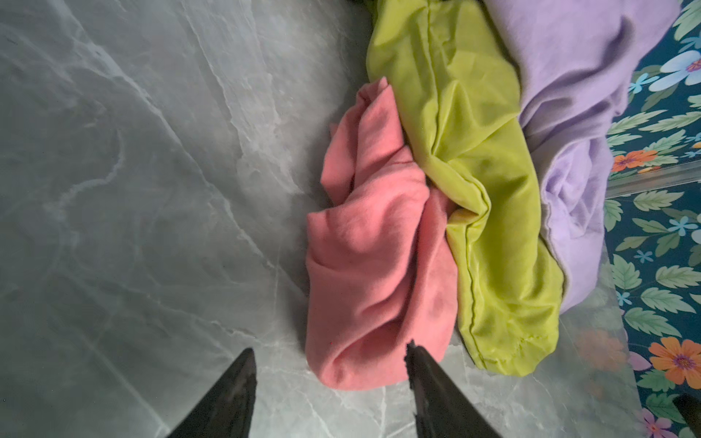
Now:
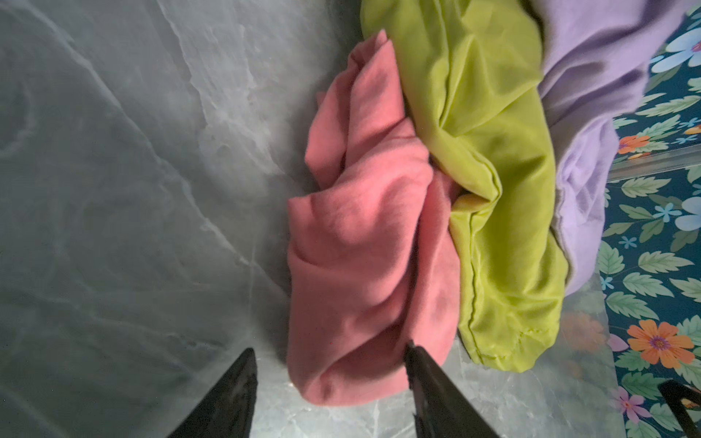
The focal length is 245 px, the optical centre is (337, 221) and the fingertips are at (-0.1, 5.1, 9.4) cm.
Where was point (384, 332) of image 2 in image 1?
[386, 324]
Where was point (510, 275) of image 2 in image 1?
[507, 282]
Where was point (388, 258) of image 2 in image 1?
[389, 262]
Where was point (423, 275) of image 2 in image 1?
[420, 277]
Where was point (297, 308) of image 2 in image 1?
[314, 305]
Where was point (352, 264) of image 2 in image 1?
[360, 267]
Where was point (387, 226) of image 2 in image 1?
[389, 235]
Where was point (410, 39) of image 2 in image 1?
[406, 84]
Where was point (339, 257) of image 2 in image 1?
[349, 261]
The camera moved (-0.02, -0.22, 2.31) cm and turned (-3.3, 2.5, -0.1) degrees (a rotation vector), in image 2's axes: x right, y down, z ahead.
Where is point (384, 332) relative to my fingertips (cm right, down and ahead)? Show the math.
Same point in image 1: (386, 324)
Lens distortion: small
Without the rotation = (386, 324) rotated by (3.3, -2.5, 0.1) degrees = (374, 307)
Parallax in y = 307 − 332 = -25 px
Pixels from centre = 307 − 221 = 86 px
Depth = (focal length × move down − pixels from centre × move ahead) / parallax = (245 × (-0.22) − 86 × 2.31) / (-25) = (-53.9 − 198.66) / (-25) = -252.56 / (-25) = 10.1 cm
Right of the camera ≈ 1.9 cm
Down from the camera ≈ 4.3 cm
Offset = (right, down, depth) − fingertips = (1.9, 4.3, 10.1) − (-0.1, 5.1, 9.4) = (2.0, -0.8, 0.7) cm
Would the fingertips close on that exact spot? maybe
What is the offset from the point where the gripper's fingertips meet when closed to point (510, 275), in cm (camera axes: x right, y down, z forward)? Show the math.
Same point in image 1: (507, 282)
Lens distortion: small
Without the rotation = (507, 282) rotated by (3.3, -2.5, 0.1) degrees = (490, 266)
Parallax in x = 490 − 510 = -20 px
Pixels from centre = 490 − 337 = 153 px
Depth = (focal length × move right − pixels from centre × move ahead) / parallax = (245 × (-0.02) − 153 × 2.31) / (-20) = (-4.9 − 353.43) / (-20) = -358.33 / (-20) = 17.9 cm
Right of the camera ≈ 12.7 cm
Down from the camera ≈ 3.7 cm
Offset = (right, down, depth) − fingertips = (12.7, 3.7, 17.9) − (-0.1, 5.1, 9.4) = (12.8, -1.4, 8.5) cm
Would the fingertips close on that exact spot? no
